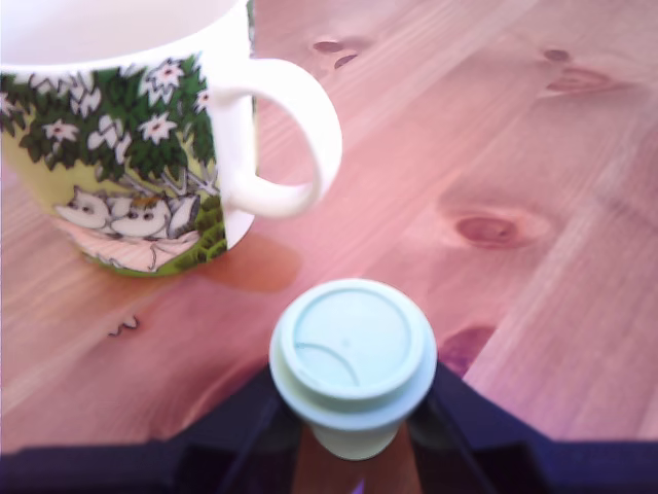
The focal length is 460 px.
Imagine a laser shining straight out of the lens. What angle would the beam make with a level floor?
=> ~50 deg.
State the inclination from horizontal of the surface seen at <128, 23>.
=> ~84 deg.
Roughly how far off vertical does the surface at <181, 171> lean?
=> ~6 deg.
